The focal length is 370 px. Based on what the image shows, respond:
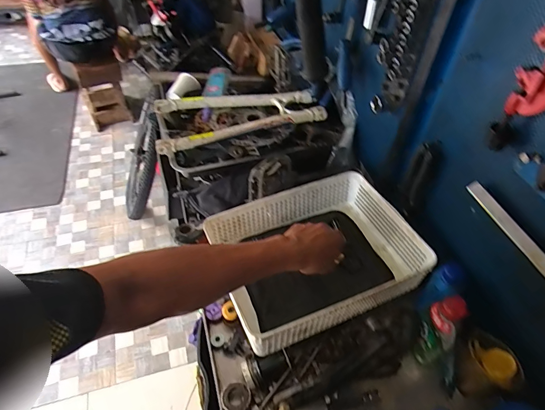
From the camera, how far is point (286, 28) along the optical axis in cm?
103.4

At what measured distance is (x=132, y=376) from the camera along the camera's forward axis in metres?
1.374

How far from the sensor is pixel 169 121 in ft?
2.957

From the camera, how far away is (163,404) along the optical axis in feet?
4.292

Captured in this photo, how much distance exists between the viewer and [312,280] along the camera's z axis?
638mm

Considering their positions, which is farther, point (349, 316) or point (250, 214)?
point (250, 214)

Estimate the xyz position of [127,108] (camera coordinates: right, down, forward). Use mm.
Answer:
(-911, -610, 2299)

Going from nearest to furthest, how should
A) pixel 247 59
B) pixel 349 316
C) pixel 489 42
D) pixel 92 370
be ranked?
pixel 489 42 → pixel 349 316 → pixel 247 59 → pixel 92 370

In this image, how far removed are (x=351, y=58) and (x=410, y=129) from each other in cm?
22.5

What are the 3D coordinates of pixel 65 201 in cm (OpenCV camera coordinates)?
(-108.4, -2.1, 191.1)

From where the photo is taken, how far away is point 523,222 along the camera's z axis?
466mm

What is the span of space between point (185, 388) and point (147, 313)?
1090 mm

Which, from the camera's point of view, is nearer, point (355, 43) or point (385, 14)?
point (385, 14)

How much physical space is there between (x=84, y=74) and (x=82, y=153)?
46.0cm

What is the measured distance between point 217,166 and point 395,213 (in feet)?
1.222

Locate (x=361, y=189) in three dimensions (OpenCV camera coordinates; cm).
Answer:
(17.7, -3.0, 72.5)

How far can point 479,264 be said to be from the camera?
22.28 inches

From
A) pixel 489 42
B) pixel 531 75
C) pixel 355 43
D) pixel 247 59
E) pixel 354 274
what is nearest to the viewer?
pixel 531 75

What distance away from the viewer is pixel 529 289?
518 mm

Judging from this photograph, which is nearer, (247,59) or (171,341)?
(247,59)

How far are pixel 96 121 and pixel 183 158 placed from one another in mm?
1847

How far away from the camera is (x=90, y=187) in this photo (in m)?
2.009

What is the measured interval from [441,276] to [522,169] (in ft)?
0.676
